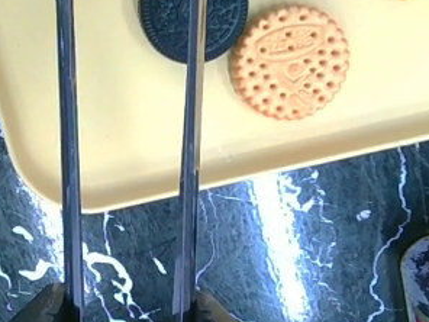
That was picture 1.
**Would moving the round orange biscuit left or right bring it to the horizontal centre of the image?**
left

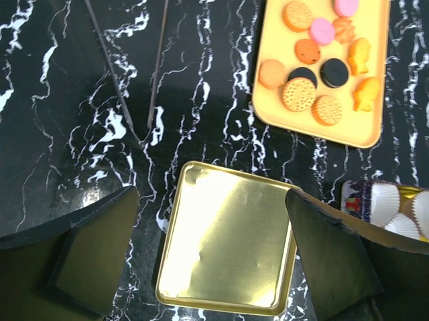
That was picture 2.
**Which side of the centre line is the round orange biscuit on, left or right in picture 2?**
right

